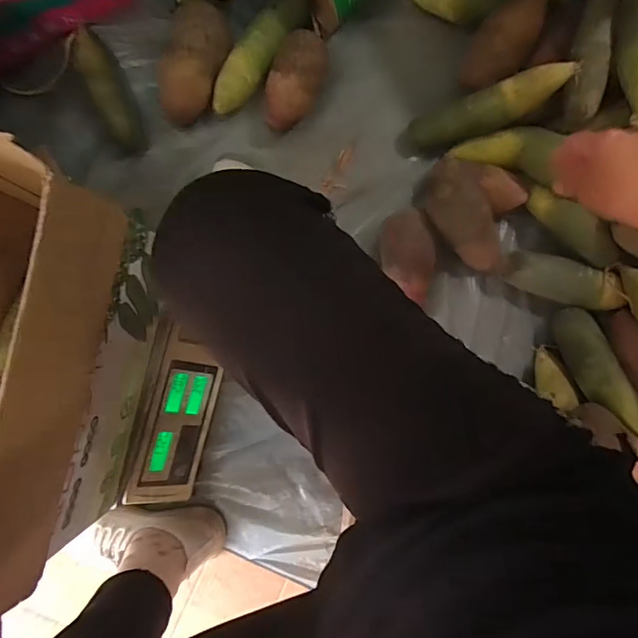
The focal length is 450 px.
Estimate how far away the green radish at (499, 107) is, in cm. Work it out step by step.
Endpoints: (400, 146), (576, 69)
True size ≈ 26.8 cm
Size in the image = √((576 − 400)² + (146 − 69)²) = 192 px
Distance from the camera = focal length × true size ÷ size in the image = 450 × 26.8 ÷ 192 = 62.8 cm
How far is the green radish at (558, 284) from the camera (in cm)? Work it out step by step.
Endpoints: (509, 268), (628, 301)
True size ≈ 17.2 cm
Size in the image = √((628 − 509)² + (301 − 268)²) = 123 px
Distance from the camera = focal length × true size ÷ size in the image = 450 × 17.2 ÷ 123 = 62.9 cm
